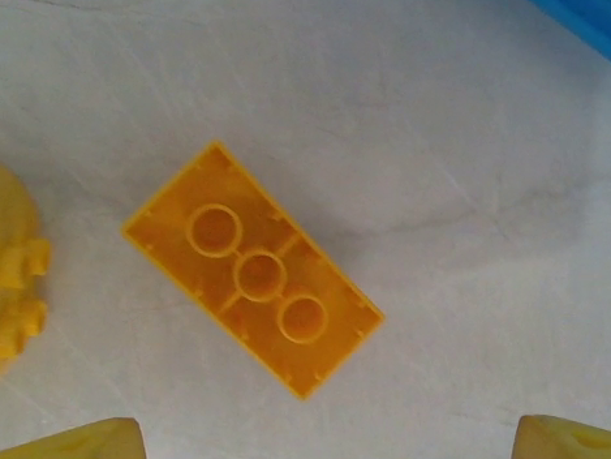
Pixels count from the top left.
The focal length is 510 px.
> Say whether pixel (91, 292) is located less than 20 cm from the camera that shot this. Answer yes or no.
Yes.
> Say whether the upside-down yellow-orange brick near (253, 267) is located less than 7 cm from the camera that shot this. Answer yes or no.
No.
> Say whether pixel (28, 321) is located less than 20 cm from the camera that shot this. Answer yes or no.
Yes.
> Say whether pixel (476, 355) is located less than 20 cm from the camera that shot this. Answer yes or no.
Yes.
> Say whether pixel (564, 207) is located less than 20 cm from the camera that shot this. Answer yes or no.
Yes.
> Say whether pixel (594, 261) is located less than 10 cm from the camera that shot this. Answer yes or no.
No.
